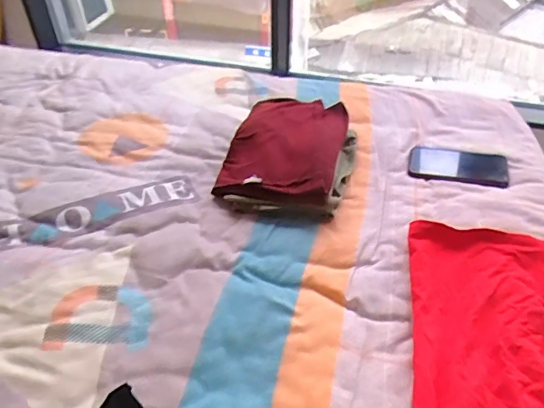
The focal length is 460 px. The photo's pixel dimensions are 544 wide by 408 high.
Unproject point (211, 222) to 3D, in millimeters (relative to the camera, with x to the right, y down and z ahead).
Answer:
(-88, 27, 677)

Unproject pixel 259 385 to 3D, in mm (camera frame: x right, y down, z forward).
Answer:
(-12, 194, 488)

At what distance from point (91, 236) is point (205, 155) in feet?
0.787

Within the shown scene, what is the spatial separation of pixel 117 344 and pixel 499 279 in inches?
18.25

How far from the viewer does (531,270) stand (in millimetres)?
568

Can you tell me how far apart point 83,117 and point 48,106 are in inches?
3.73

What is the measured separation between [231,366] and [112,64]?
84.3 cm

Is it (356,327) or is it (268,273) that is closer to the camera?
(356,327)

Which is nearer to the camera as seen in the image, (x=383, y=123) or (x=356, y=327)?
(x=356, y=327)

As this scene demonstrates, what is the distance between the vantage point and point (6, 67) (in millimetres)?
1093

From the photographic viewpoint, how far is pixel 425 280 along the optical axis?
0.561 metres

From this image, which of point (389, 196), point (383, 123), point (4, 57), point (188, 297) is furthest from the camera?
point (4, 57)

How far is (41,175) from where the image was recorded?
780 millimetres

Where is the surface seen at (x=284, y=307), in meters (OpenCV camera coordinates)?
(0.015, 0.126, 0.554)

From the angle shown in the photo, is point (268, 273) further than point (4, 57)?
No

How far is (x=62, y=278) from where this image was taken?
0.598 metres

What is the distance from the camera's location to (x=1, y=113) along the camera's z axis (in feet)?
3.048

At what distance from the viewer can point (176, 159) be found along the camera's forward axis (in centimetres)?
80.1

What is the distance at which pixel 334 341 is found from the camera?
52.5 cm

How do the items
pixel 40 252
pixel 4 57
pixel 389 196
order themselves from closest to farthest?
pixel 40 252, pixel 389 196, pixel 4 57

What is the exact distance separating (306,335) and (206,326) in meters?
0.116

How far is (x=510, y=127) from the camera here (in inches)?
32.99

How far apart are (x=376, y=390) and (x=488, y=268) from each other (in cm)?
22.2
